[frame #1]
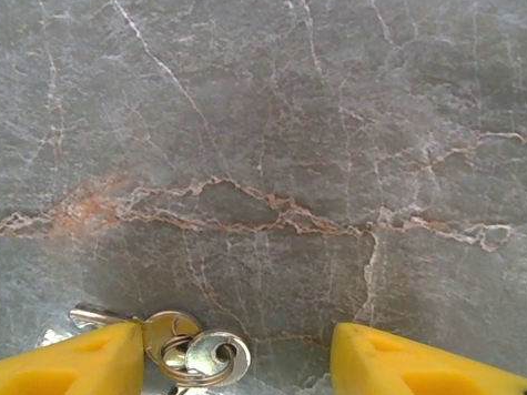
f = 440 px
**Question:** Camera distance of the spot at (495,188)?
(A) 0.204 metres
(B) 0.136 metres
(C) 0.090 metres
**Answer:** C

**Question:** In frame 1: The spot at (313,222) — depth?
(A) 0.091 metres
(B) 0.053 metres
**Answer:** A

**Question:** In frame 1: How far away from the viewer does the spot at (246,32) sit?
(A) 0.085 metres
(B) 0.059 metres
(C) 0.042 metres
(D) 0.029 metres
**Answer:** A

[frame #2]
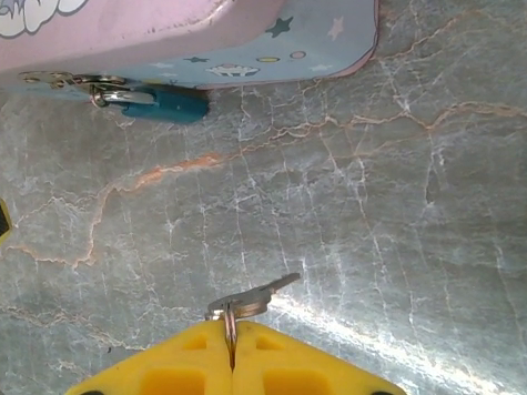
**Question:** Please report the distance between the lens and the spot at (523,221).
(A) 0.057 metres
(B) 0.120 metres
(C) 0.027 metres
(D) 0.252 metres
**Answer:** B

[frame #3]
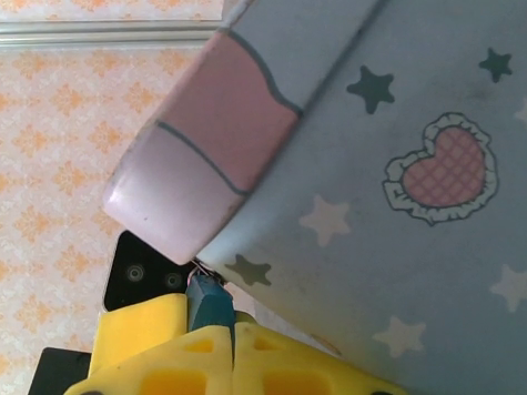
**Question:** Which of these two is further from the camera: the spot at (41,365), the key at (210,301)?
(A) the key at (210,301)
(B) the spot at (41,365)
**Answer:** B

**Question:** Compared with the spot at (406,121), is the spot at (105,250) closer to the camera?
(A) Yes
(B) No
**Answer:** B

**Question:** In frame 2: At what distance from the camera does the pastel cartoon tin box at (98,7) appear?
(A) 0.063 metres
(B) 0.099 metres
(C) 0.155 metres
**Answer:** B

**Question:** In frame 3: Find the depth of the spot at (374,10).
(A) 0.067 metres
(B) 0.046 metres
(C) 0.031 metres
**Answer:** A

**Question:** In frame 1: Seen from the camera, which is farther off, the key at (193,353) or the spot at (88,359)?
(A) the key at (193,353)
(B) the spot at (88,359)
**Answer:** A

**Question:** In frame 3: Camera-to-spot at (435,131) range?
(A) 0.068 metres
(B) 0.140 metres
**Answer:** A

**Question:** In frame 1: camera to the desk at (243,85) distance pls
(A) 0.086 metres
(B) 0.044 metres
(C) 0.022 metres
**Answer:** A

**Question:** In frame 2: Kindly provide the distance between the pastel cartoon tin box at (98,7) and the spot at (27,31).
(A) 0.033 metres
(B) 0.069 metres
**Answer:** A

